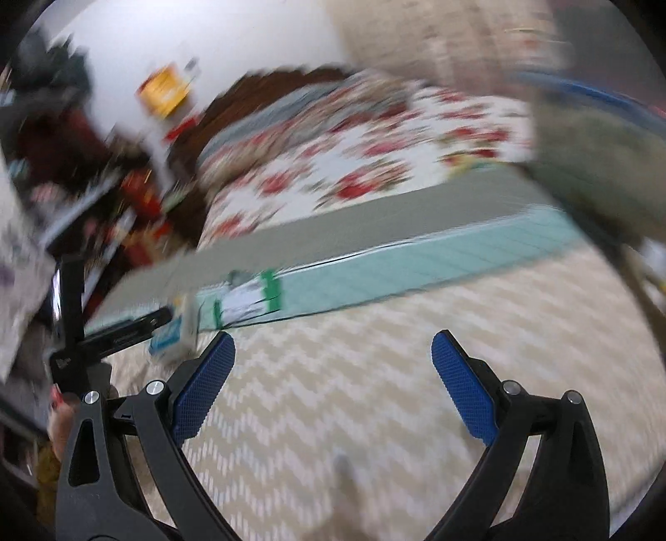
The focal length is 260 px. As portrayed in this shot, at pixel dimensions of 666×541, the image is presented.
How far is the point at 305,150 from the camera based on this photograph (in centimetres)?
115.0

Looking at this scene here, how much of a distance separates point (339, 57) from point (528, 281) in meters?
2.520

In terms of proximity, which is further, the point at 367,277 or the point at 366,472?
the point at 367,277

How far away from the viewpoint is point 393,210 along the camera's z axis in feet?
1.280

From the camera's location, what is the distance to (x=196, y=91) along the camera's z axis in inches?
61.75

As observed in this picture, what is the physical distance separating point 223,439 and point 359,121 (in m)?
1.447

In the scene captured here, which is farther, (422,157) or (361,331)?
(422,157)

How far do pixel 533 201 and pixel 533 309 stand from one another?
0.202 metres

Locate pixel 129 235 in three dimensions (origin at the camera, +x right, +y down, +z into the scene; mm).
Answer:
(-1443, -227, 1385)

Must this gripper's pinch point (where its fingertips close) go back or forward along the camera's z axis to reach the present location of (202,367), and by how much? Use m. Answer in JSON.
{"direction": "back", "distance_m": 0.047}

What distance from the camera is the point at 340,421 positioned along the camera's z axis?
0.579 ft

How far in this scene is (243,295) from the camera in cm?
31.8

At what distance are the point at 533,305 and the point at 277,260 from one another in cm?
33.6

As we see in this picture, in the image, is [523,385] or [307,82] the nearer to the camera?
[523,385]

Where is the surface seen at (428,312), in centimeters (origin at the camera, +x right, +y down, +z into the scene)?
(9.0, 4.3, 22.7)

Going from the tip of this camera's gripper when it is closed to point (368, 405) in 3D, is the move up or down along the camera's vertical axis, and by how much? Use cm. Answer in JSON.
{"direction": "down", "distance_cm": 7.2}

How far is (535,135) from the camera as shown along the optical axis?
1.174ft

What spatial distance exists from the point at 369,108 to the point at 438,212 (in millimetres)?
1183

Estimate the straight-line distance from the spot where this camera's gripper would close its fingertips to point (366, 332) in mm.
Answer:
112

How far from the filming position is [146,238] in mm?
1385

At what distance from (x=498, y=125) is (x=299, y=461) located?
1.047 m

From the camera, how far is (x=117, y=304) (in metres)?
0.482

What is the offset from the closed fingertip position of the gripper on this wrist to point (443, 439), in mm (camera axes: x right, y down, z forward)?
(77, 86, 10)

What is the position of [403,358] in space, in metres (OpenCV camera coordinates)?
(0.059, 0.077, 0.202)

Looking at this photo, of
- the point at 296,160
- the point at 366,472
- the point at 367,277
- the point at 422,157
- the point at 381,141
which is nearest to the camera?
the point at 366,472

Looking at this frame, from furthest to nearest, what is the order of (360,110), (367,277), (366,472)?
1. (360,110)
2. (367,277)
3. (366,472)

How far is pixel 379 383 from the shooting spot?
0.192 metres
